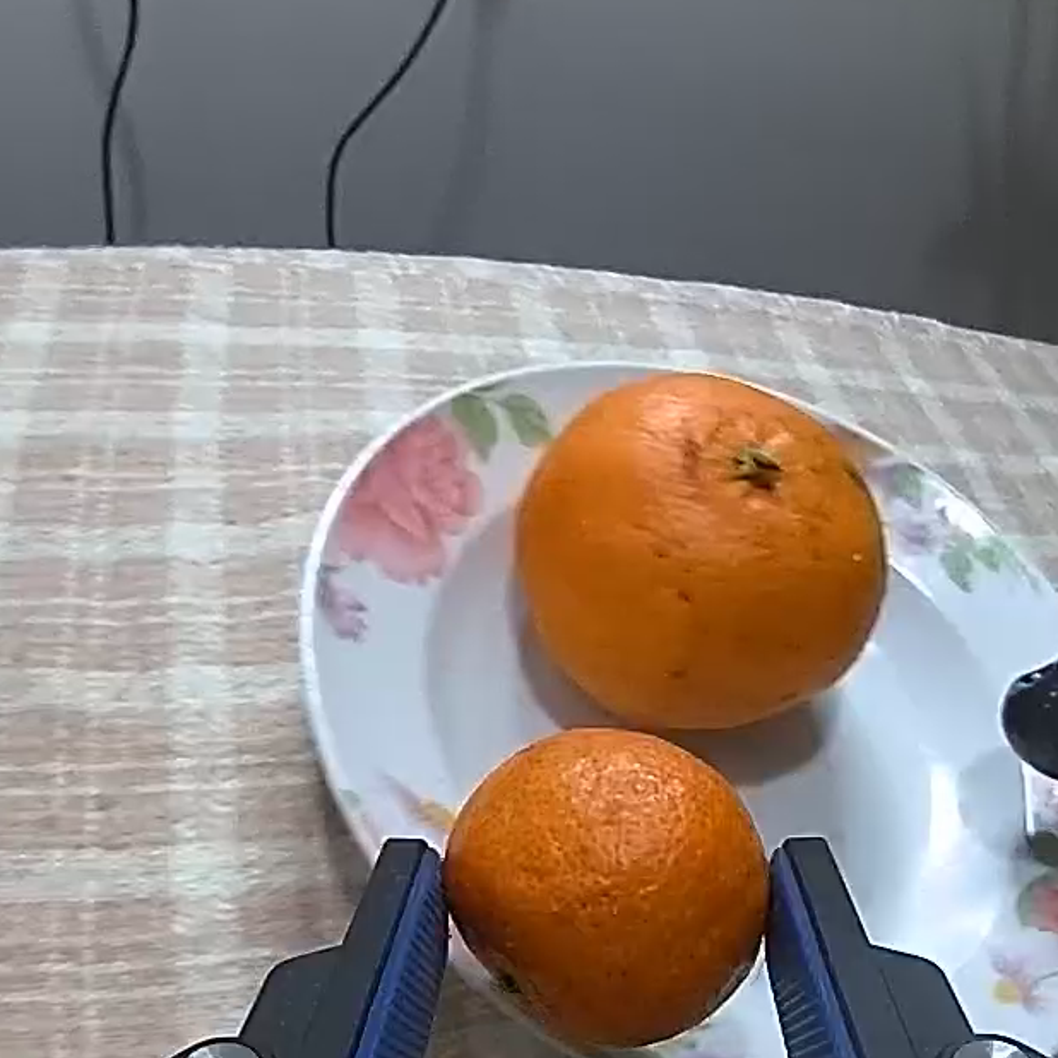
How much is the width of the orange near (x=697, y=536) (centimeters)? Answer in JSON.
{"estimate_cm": 6.9}
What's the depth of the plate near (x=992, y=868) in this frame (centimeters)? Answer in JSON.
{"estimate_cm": 20.3}
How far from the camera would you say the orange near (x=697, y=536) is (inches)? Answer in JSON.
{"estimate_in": 7.0}
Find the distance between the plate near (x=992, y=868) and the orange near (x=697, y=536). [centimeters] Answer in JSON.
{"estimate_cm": 9.6}
